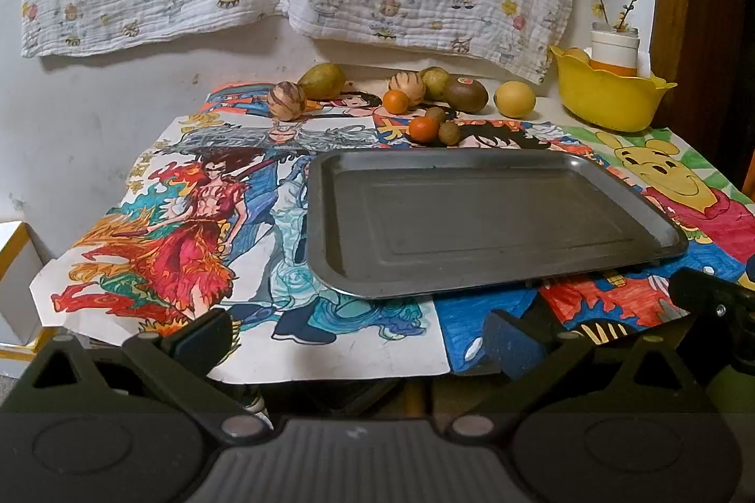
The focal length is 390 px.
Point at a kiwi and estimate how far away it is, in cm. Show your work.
Pixel: (464, 94)
Endpoints: (444, 89), (488, 100)
Span in pixels = √((488 - 444)² + (100 - 89)²) = 45 px
True span ≈ 6.4 cm
Distance = focal length × true span / span in pixels = 390 × 6.4 / 45 = 55.5 cm
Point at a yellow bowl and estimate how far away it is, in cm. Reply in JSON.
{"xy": [605, 99], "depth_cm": 47.1}
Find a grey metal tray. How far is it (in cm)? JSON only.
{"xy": [396, 221], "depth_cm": 29.8}
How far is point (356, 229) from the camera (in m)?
0.29
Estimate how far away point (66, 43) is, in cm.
50.3
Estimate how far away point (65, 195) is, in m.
0.68
